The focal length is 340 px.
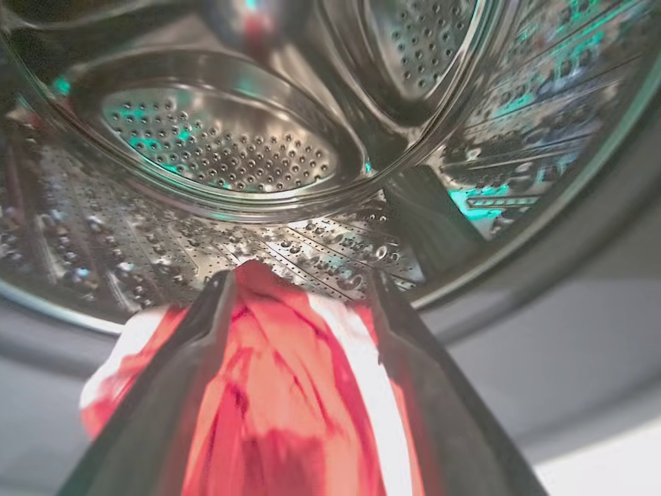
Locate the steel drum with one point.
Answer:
(215, 145)

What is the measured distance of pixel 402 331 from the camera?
83mm

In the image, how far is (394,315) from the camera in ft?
0.287

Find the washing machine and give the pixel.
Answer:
[629, 386]

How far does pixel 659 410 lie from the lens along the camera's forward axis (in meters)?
0.148

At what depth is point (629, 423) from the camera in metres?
0.154

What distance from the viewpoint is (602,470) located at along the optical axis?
0.171m

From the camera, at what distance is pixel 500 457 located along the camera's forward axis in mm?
58
